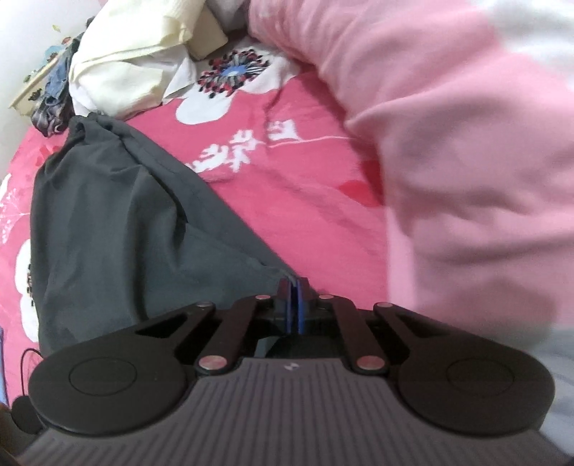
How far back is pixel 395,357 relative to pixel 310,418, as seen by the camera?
2.8 cm
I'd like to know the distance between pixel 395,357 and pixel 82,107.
52.1 cm
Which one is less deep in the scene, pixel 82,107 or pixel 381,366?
Pixel 381,366
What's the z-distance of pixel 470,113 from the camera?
8.0 cm
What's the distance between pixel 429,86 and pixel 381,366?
11.4 cm
